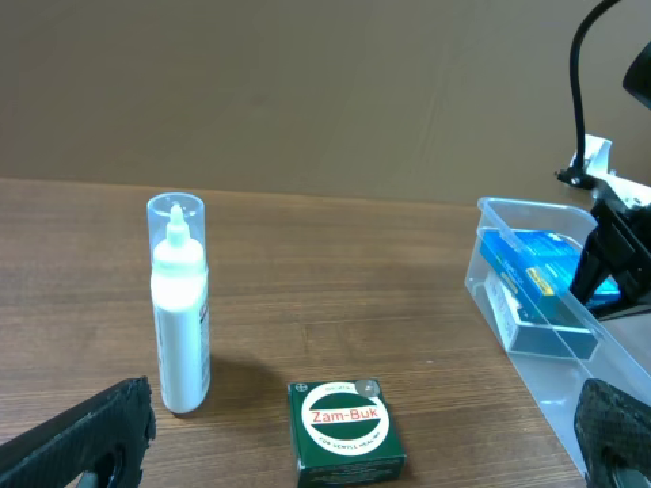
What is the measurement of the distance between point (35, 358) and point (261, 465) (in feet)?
0.591

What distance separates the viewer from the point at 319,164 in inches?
23.92

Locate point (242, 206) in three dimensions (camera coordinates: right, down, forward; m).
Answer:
(-0.103, -0.047, 0.571)

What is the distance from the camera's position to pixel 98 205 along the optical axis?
52.6 cm

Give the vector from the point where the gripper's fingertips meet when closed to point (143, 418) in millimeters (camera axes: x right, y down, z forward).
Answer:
(-46, 3, 1)

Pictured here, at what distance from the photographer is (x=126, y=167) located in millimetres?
571

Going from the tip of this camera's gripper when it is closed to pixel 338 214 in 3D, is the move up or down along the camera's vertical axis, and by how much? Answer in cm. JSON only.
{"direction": "up", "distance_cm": 7.3}

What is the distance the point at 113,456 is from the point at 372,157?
0.561 meters

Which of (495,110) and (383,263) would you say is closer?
(383,263)

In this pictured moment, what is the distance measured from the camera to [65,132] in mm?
539

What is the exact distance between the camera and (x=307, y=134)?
583mm

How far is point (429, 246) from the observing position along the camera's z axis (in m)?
0.545

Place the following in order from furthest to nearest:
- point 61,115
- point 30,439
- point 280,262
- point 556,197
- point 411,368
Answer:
point 556,197, point 61,115, point 280,262, point 411,368, point 30,439

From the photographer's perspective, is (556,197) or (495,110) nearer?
(495,110)

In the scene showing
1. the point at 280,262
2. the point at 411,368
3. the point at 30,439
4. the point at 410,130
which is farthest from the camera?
the point at 410,130

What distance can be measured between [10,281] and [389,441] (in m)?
0.342

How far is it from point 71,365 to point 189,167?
0.318 meters

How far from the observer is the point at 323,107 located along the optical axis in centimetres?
56.8

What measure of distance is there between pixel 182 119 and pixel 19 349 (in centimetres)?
31.7

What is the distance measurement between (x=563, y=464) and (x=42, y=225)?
20.38 inches

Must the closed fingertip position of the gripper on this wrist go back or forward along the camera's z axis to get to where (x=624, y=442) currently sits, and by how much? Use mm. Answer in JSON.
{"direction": "back", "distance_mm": 22}

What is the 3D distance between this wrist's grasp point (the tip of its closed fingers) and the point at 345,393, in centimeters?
20.9

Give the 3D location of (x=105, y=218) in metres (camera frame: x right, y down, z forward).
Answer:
(-0.238, -0.027, 0.504)

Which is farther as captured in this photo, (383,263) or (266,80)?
(266,80)

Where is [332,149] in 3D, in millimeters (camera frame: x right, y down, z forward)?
(12, -128, 599)

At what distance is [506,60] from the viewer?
0.567 meters

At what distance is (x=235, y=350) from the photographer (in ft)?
1.161
